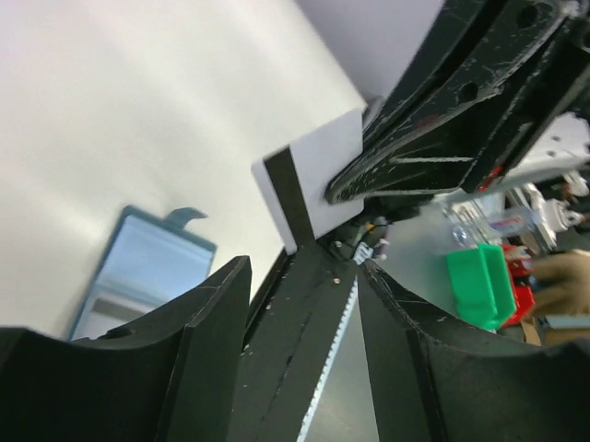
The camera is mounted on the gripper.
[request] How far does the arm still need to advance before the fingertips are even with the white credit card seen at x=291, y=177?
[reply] 0.039m
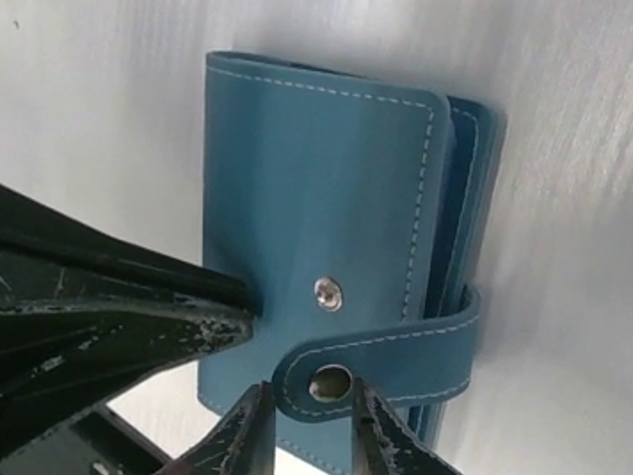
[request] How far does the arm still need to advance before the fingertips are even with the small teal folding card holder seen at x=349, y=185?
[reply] 0.041m
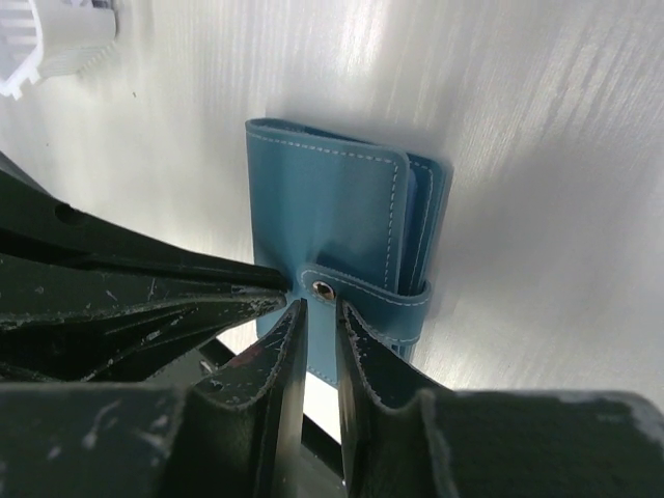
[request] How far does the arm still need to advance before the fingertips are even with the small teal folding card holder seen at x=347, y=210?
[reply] 0.019m
